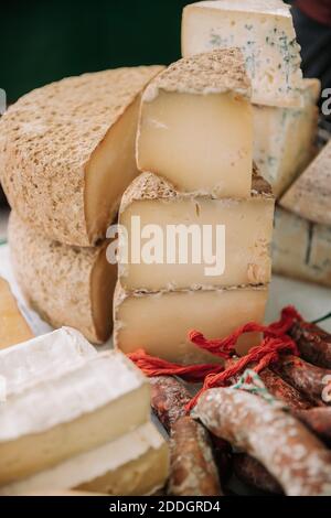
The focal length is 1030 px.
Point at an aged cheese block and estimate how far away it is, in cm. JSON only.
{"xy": [194, 237], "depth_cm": 85.5}
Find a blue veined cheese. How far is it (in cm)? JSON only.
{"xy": [286, 138], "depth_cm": 98.6}
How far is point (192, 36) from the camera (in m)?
0.97
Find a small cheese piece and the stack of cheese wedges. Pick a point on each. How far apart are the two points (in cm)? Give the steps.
Small cheese piece: at (182, 317), depth ≈ 89.0 cm
Stack of cheese wedges: at (201, 198), depth ≈ 83.5 cm
Gap across the image ≈ 10.1 cm
Depth gap = 89.0 − 83.5 = 5.5 cm
Total distance = √(gap across the image² + depth gap²) = √(10.1² + 5.5²) = 11.5 cm
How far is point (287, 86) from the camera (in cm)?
95.5
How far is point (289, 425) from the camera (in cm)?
69.0
